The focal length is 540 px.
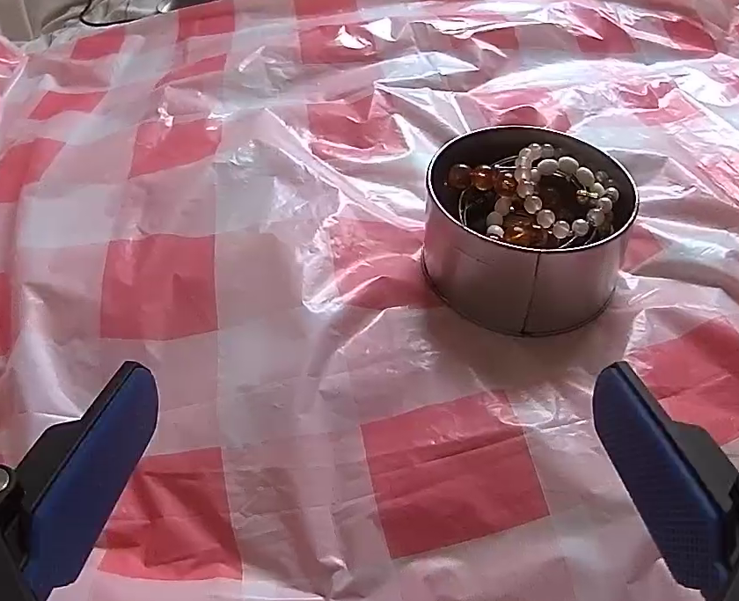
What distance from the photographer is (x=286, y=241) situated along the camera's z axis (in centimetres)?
25.5

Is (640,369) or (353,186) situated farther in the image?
(353,186)

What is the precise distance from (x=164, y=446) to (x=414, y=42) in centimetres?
33.0

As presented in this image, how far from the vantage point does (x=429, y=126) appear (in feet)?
1.055

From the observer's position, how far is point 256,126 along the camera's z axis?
1.021 ft

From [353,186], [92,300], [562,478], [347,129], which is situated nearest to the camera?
[562,478]

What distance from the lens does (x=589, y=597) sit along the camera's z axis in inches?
6.17

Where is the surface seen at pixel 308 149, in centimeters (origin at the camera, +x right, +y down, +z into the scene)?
(-3.5, -8.6, 30.0)

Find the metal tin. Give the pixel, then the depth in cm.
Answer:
(529, 276), 20.7 cm

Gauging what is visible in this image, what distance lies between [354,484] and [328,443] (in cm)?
1.9

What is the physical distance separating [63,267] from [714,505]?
0.265 m

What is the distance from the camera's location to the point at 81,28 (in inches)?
19.25

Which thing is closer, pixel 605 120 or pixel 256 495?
pixel 256 495

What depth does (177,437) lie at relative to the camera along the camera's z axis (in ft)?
0.687

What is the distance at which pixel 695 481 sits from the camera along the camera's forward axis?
7.3 cm

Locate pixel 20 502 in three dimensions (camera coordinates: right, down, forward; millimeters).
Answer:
(-53, 33, 67)

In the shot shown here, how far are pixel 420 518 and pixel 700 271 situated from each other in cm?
17.6

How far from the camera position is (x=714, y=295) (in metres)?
0.221
